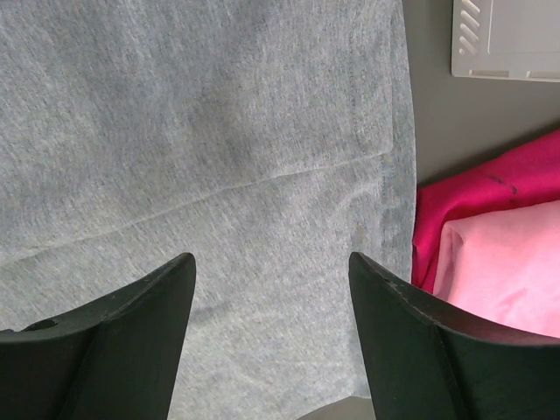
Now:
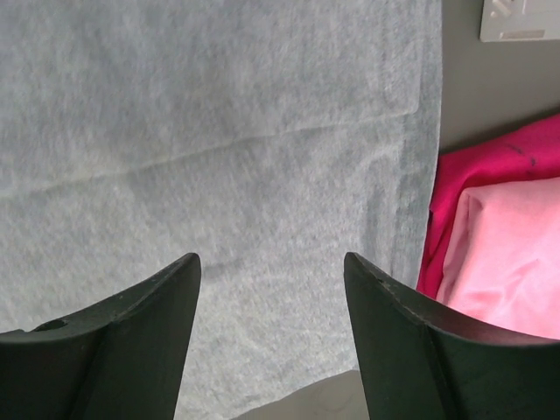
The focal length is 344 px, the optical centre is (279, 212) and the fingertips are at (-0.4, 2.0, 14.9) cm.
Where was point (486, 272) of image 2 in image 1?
[471, 304]
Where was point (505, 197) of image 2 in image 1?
[485, 230]
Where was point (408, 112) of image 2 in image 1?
[383, 152]
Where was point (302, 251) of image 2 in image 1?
[289, 289]
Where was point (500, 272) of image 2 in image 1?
[485, 304]
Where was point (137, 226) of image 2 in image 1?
[125, 279]
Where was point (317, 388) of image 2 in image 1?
[317, 414]
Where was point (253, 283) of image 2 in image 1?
[243, 323]
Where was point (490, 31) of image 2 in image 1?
[460, 66]
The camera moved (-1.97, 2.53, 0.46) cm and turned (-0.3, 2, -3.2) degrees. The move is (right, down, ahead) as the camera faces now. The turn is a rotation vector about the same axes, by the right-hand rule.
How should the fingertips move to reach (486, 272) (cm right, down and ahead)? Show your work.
Same point in image 1: (471, 304)
Lens distortion: small
Corrected for the turn = (471, 304) rotated by (0.3, -2, 3.2) degrees = (450, 310)
Shift in y = 310 − 272 = 38 px
Pixels from centre = 310 − 212 = 98 px
Depth = (focal length × move down − pixels from centre × move ahead) / shift = (344 × 2.53 − 98 × 0.46) / 38 = (870.32 − 45.08) / 38 = 825.24 / 38 = 21.7 cm
Right of the camera = (x − centre x) × depth / focal length = (486 − 279) × 21.7 / 344 = 13.1 cm
Down from the camera = (y − centre y) × depth / focal length = (272 − 212) × 21.7 / 344 = 3.8 cm
Offset = (right, down, depth) − fingertips = (13.1, 3.8, 21.7) − (-0.4, 2.0, 14.9) = (13.5, 1.8, 6.8) cm
Between the fingers? no
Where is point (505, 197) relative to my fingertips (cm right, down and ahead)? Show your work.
Same point in image 1: (485, 230)
Lens distortion: small
Corrected for the turn = (485, 230) rotated by (0.3, -2, 3.2) degrees = (468, 239)
Shift in y = 239 − 197 = 42 px
Pixels from centre = 239 − 212 = 27 px
Depth = (focal length × move down − pixels from centre × move ahead) / shift = (344 × 2.53 − 27 × 0.46) / 42 = (870.32 − 12.42) / 42 = 857.9 / 42 = 20.4 cm
Right of the camera = (x − centre x) × depth / focal length = (505 − 279) × 20.4 / 344 = 13.4 cm
Down from the camera = (y − centre y) × depth / focal length = (197 − 212) × 20.4 / 344 = -0.9 cm
Offset = (right, down, depth) − fingertips = (13.4, -0.9, 20.4) − (-0.4, 2.0, 14.9) = (13.8, -2.9, 5.5) cm
Between the fingers? no
